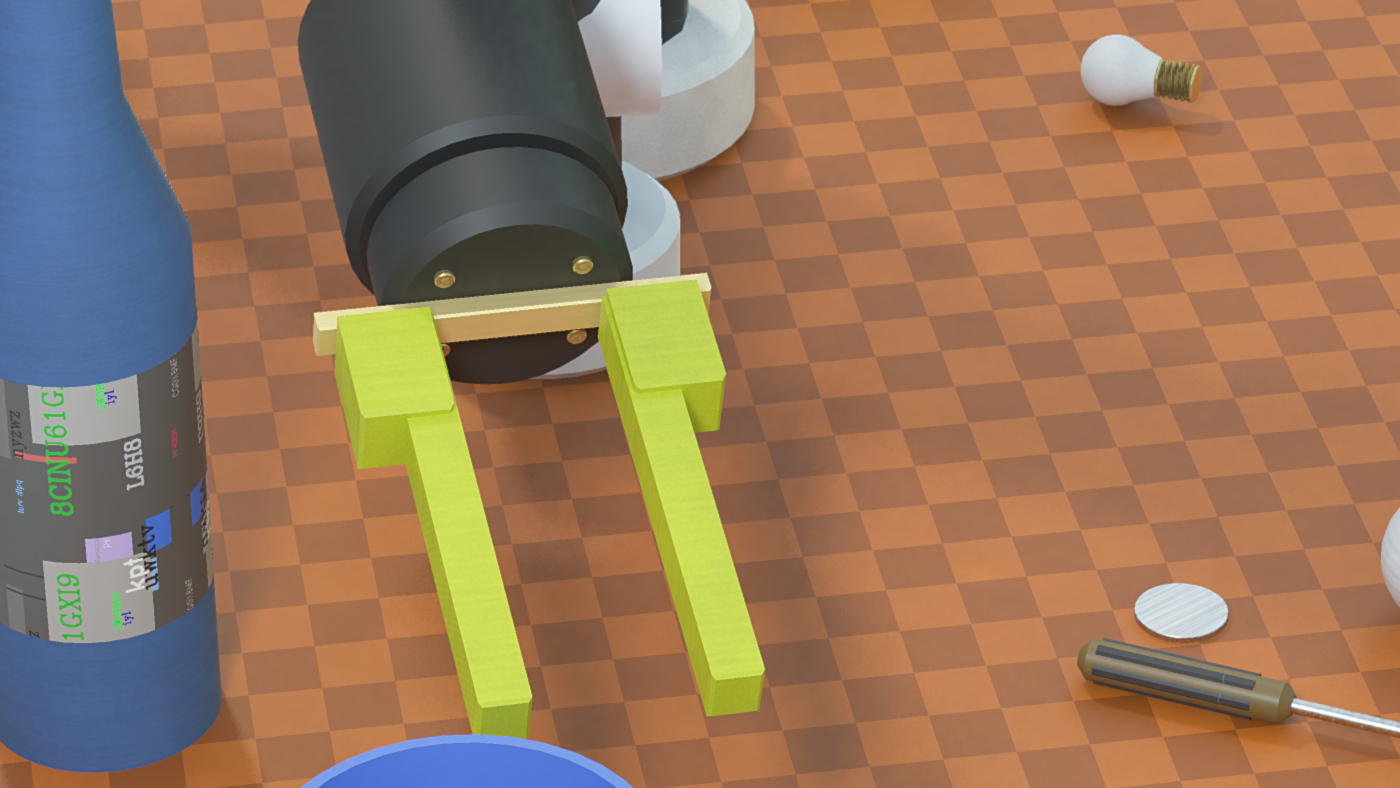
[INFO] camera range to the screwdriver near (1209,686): 1.4 m
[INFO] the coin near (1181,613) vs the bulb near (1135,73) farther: the bulb
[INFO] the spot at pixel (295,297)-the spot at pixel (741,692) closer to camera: the spot at pixel (741,692)
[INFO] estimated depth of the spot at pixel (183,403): 1.3 m
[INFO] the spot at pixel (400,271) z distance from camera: 1.3 m
